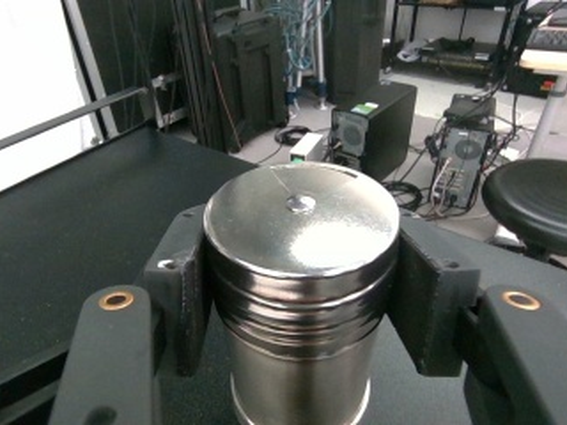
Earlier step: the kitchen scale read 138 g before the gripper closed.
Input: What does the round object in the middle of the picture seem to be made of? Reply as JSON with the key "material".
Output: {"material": "metal"}
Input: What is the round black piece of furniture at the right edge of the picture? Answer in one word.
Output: Stool
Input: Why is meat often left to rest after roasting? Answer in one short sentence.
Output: Resting helps the meat keep more of its juices when it is cut.
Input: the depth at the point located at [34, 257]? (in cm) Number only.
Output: 19.0
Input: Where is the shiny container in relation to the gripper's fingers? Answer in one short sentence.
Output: The shiny container is between the two gripper fingers.
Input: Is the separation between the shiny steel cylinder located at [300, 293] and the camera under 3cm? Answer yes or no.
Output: no
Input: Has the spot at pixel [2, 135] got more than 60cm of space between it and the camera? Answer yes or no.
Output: yes
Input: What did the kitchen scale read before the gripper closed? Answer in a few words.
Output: 138 g
